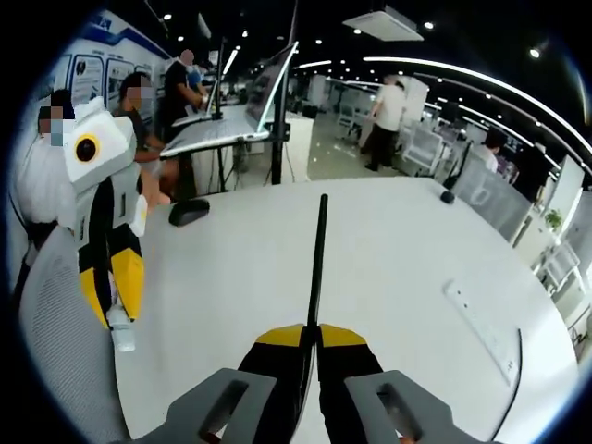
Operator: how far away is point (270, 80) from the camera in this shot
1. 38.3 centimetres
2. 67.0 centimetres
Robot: 1. 38.3 centimetres
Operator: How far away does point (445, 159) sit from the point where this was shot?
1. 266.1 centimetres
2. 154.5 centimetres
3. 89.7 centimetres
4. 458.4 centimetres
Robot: 1. 266.1 centimetres
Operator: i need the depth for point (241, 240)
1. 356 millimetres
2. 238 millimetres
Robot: 1. 356 millimetres
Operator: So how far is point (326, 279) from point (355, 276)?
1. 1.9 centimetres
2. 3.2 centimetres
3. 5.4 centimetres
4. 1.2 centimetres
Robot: 3. 5.4 centimetres
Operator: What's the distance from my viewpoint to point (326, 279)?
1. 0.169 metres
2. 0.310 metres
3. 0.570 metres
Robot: 2. 0.310 metres
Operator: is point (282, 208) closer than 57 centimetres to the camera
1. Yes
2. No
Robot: 1. Yes
